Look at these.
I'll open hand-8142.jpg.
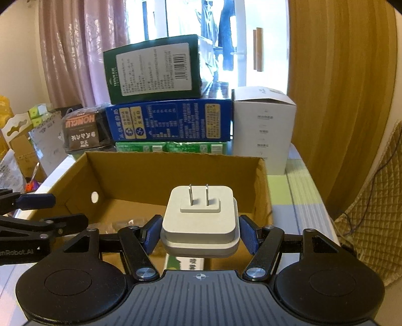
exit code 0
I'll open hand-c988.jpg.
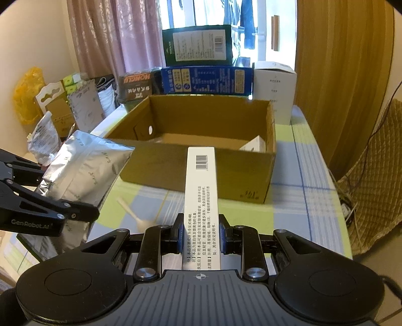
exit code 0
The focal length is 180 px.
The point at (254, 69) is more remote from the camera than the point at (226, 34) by 6.8 cm.
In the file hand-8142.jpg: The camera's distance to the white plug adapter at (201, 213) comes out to 12.5 cm.
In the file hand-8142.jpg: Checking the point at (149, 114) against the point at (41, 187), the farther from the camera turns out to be the point at (41, 187).
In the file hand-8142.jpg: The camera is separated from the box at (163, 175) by 32.6 cm.
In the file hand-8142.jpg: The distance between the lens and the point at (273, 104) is 33.7 cm.
